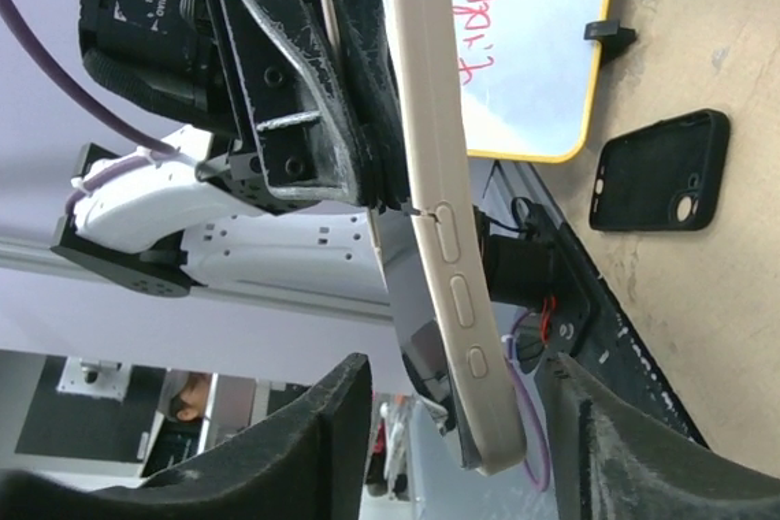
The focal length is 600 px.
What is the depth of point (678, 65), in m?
0.42
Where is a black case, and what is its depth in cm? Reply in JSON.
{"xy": [661, 162], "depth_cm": 41.3}
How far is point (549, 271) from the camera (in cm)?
54.7
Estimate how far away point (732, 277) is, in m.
0.34
